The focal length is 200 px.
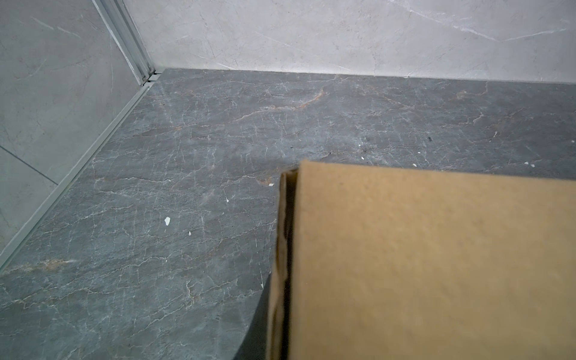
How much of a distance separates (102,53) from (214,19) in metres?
0.22

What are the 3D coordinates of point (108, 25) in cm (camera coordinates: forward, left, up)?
(39.1, 34.9, 26.3)

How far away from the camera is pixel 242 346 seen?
0.07 meters

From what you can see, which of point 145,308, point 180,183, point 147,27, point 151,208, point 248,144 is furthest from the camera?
point 147,27

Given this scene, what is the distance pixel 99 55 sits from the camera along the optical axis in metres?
0.38

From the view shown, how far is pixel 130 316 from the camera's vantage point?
0.19 meters

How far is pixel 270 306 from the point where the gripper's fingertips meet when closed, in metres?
0.03

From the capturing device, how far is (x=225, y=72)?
0.43 metres

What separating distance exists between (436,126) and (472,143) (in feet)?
0.17

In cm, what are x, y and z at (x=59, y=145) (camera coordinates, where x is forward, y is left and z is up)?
(32.3, 36.7, 3.8)

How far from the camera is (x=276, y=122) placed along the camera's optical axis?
0.34 meters

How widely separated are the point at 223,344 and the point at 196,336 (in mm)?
25

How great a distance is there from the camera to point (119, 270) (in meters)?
0.21

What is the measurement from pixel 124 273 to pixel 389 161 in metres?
0.34

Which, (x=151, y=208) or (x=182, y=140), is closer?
(x=151, y=208)

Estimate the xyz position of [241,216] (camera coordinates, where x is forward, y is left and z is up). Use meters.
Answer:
(0.242, 0.056, -0.052)

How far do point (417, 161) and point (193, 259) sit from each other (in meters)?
0.31

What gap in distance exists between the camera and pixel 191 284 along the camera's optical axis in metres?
0.20

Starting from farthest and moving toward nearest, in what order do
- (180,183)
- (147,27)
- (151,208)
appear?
(147,27) > (180,183) > (151,208)

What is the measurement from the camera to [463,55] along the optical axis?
416 millimetres

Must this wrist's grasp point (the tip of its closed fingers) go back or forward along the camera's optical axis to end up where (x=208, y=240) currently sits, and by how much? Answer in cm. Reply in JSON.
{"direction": "forward", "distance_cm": 13.2}

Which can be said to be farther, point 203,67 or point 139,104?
point 203,67

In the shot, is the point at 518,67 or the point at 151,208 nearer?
the point at 151,208

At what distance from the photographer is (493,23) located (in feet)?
1.23

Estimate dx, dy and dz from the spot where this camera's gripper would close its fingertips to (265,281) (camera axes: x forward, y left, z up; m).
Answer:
(0.108, 0.022, -0.053)

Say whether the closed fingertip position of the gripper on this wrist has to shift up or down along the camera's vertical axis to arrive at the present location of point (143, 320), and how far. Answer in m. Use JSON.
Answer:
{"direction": "down", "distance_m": 0.077}

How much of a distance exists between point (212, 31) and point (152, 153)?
0.895 feet
